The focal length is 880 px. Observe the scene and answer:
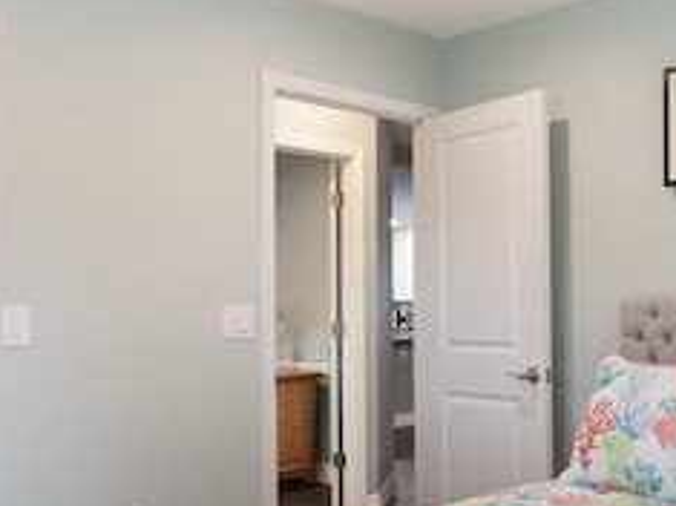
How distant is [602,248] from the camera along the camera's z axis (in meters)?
3.36

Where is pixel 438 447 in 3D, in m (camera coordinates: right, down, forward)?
(0.44, 0.84, 3.77)

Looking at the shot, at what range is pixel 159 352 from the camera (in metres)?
3.30

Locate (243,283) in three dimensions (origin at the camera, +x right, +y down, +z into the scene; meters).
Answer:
(-0.32, 0.12, 3.50)

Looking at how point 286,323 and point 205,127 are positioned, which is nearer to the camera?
point 205,127

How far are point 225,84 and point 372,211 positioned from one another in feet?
5.75

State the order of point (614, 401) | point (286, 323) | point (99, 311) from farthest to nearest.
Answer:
point (286, 323)
point (99, 311)
point (614, 401)

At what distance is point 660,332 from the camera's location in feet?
9.95

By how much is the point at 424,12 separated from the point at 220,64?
90cm

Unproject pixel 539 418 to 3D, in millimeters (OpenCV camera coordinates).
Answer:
(776, 642, 3308)

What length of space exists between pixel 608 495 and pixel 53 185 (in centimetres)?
200

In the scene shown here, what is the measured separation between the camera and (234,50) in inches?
139

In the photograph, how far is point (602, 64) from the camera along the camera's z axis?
11.1 ft

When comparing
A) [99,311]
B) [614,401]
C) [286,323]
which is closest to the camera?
[614,401]

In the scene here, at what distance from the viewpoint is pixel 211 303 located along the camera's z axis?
342cm

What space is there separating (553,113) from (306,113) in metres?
1.74

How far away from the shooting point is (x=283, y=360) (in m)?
6.14

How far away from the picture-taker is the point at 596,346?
3.36 m

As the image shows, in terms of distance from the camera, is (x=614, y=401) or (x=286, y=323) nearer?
(x=614, y=401)

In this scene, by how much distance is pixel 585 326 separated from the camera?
3414mm

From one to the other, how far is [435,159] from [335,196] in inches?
58.4

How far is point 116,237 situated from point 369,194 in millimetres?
2104
